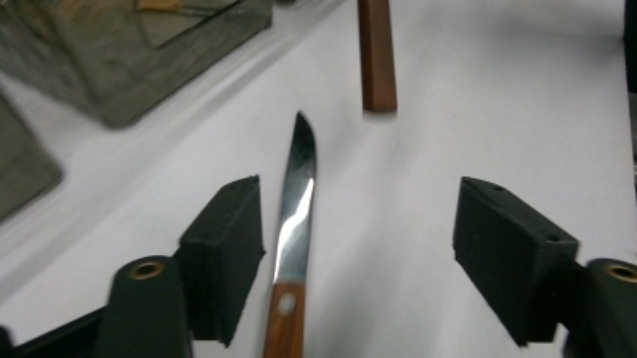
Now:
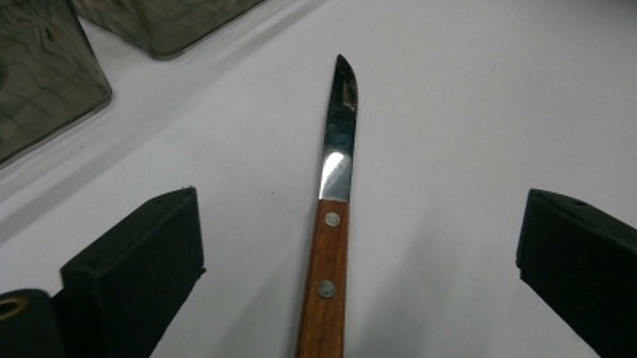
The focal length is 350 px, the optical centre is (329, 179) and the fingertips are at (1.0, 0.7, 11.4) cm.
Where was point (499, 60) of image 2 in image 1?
[459, 105]
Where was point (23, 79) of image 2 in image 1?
out of view
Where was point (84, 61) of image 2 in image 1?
[27, 146]
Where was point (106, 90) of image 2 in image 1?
[55, 171]
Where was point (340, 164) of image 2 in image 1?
[296, 230]
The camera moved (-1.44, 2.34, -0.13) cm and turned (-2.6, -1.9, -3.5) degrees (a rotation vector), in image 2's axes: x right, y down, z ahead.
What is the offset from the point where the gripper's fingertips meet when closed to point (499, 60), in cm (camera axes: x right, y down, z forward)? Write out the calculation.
Same point in image 1: (459, 105)
Lens distortion: small
Corrected for the turn = (459, 105) rotated by (2.6, 1.9, 3.5) degrees = (479, 96)
Disparity in y = 96 − 60 = 36 px
Pixels from centre = 96 − 179 = -83 px
Depth = (focal length × move down − pixels from centre × move ahead) ÷ disparity = (350 × 2.34 − (-83) × (-0.13)) ÷ 36 = (819 − 10.79) ÷ 36 = 808.21 ÷ 36 = 22.5 cm
Right of the camera = (x − centre x) × depth ÷ focal length = (499 − 329) × 22.5 ÷ 350 = 10.9 cm
Down from the camera = (y − centre y) × depth ÷ focal length = (60 − 179) × 22.5 ÷ 350 = -7.7 cm
From the fingertips = (right, down, depth) − fingertips = (10.9, -7.7, 22.5) − (1.0, 0.7, 11.4) = (9.9, -8.4, 11.1) cm
Is that point where the fingertips would close? no
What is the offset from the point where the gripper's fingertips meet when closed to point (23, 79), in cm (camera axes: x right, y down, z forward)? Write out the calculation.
Same point in image 1: out of view, so can't triangulate
Depth by eye ≈ 13.2 cm
Right of the camera ≈ -11.7 cm
Down from the camera ≈ -3.8 cm
From the fingertips = (right, down, depth) − fingertips = (-11.7, -3.8, 13.2) − (1.0, 0.7, 11.4) = (-12.7, -4.5, 1.8) cm
Is that point where the fingertips would close? no
